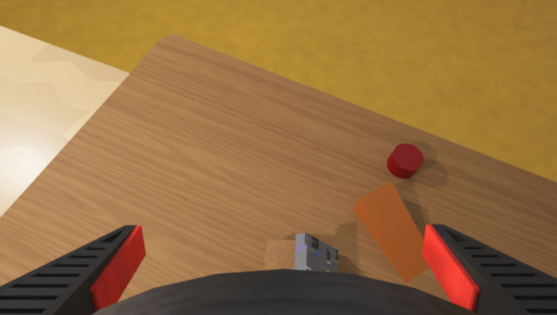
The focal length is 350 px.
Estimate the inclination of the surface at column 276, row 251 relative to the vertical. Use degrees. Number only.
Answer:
90
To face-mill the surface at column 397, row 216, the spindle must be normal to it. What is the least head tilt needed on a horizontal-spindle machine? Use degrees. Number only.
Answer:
72
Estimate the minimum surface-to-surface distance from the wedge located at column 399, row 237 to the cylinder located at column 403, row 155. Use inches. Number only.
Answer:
1.2
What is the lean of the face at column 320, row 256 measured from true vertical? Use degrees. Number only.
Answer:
37
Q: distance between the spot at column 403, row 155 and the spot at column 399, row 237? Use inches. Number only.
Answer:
4.2
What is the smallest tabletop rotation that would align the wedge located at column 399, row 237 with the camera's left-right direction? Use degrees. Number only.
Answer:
59
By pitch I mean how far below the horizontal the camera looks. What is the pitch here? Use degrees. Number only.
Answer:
61
